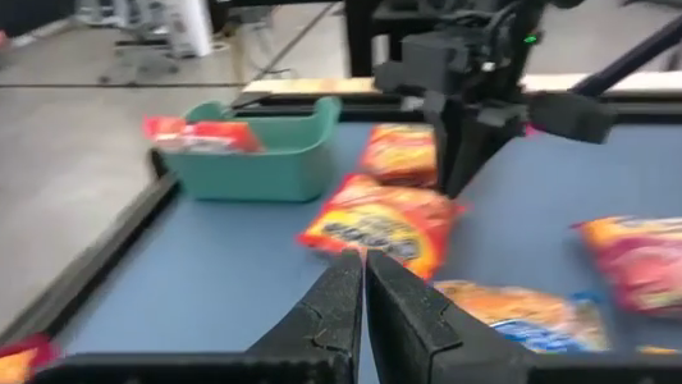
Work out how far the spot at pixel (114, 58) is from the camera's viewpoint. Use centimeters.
It's about 389.3cm away.
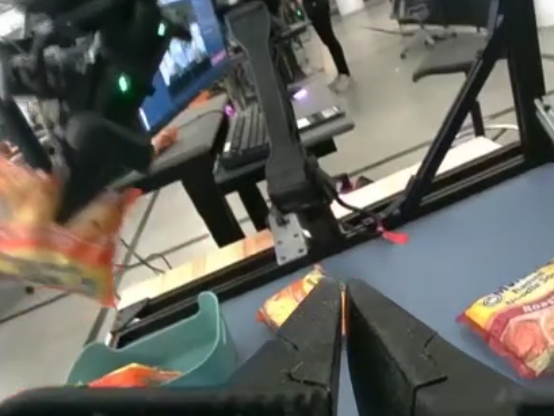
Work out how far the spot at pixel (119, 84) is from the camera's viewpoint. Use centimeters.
It's about 37.9cm away.
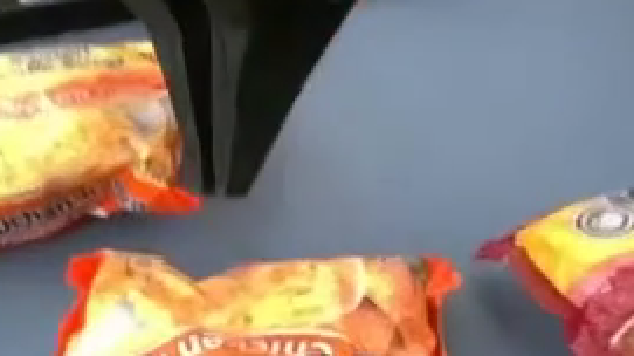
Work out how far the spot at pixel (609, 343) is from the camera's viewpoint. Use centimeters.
It's about 23.4cm away.
